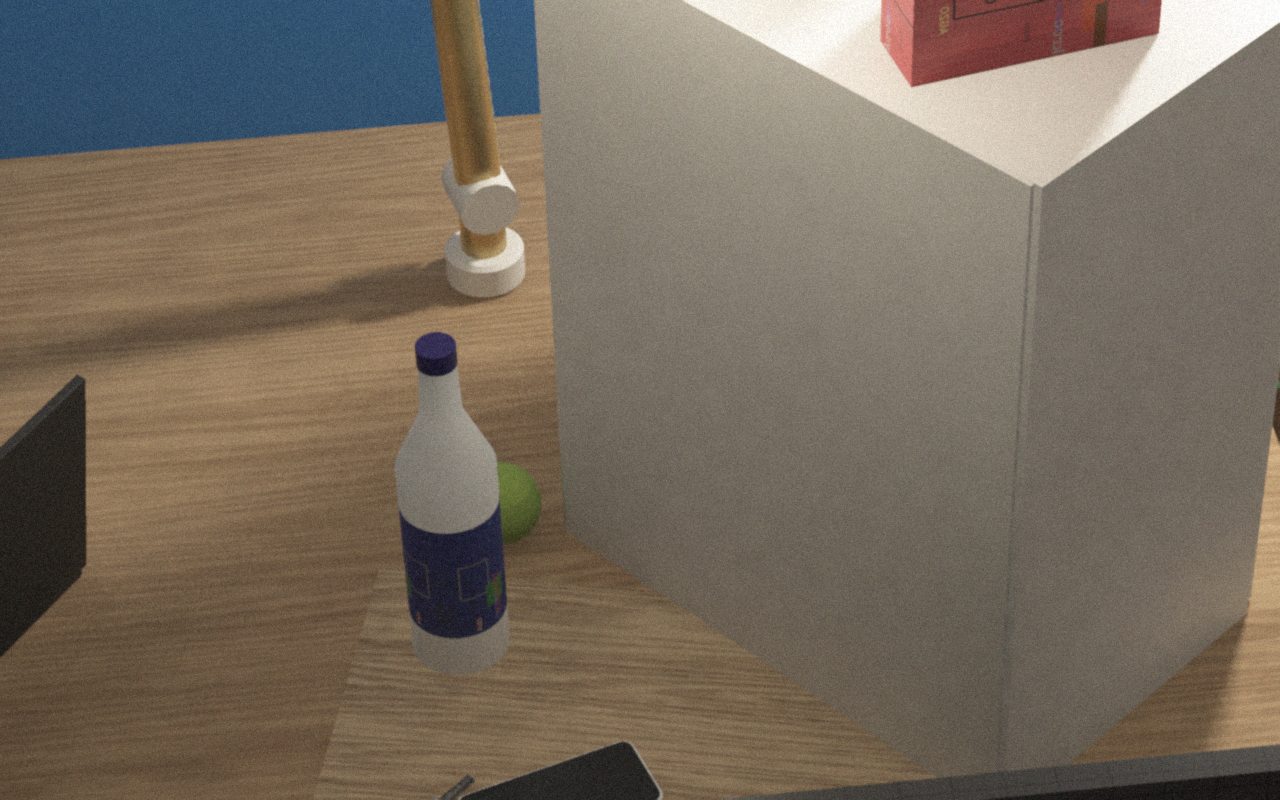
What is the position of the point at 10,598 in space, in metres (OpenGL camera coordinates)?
(-0.486, -0.153, -2.624)

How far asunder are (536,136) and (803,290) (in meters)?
0.847

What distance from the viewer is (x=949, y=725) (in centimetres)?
248.5

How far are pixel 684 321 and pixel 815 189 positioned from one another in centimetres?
22.6

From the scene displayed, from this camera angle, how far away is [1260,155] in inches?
91.14

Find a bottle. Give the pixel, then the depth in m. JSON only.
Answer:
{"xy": [450, 524], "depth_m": 2.521}

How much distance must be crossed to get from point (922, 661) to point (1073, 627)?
0.113 metres

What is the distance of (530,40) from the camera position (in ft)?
10.251

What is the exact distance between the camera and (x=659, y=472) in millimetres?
2601

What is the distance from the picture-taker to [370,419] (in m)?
2.859

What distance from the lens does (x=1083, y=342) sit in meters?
2.252

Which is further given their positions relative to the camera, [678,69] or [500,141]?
[500,141]

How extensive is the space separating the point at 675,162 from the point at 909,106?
0.247 meters

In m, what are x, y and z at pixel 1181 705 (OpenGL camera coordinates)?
(0.411, -0.232, -2.584)

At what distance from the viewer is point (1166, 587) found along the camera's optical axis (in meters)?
2.525

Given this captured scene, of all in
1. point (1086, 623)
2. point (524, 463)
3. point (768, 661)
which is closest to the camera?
point (1086, 623)

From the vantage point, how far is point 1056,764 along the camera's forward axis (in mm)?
2527

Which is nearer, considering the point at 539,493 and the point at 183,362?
the point at 539,493
